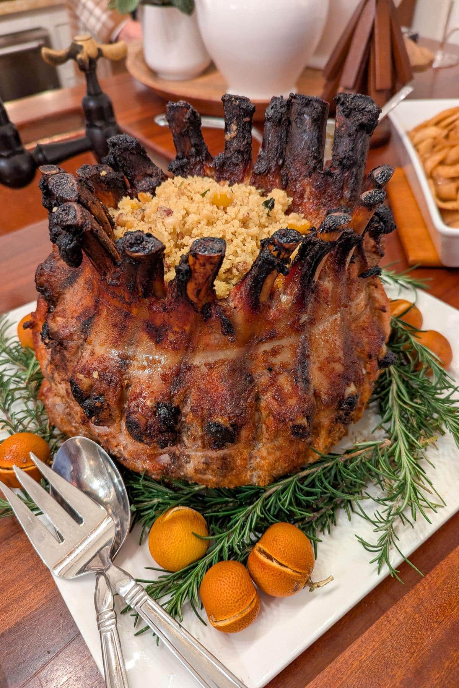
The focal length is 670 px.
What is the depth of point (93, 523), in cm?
41.8
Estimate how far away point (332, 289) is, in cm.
41.8
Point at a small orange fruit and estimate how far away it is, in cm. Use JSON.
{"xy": [281, 560], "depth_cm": 38.5}
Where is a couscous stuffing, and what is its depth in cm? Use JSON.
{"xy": [208, 219], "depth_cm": 43.5}
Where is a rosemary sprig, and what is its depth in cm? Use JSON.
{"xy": [254, 512], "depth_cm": 41.9}
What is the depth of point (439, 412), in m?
0.475
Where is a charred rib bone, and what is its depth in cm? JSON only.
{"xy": [351, 144], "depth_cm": 45.1}
